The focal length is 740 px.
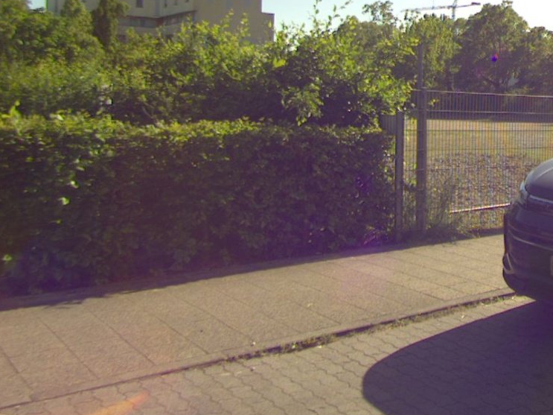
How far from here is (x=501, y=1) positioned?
7158cm

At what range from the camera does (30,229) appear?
5840 mm

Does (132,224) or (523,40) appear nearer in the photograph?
(132,224)

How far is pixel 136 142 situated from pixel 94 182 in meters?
0.49

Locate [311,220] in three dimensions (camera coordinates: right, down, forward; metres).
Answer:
(0.34, 0.12, 7.00)

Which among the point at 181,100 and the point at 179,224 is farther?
the point at 181,100

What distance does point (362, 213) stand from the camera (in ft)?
23.9

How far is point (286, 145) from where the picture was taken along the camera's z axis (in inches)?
271

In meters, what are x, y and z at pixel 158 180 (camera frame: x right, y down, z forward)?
(-0.96, -0.23, 6.56)

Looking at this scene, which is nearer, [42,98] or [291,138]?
[291,138]

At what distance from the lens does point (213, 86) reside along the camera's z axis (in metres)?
9.19

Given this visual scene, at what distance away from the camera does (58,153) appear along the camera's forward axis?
5.89 meters

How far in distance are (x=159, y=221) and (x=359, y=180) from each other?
1.92 meters

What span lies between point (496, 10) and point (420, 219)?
70.6m

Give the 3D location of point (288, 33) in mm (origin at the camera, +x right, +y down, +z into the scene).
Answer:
(134, -1966, 8729)

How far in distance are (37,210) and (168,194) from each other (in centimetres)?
98

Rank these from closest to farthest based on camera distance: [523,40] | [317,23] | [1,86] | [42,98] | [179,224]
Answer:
[179,224], [317,23], [42,98], [1,86], [523,40]

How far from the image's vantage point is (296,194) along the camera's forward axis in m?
6.77

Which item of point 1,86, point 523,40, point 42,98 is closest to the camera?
point 42,98

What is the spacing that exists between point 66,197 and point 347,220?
2.57m

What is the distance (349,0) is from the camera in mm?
7994

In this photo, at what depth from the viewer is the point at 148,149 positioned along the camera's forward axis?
258 inches

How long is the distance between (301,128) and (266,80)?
1066mm
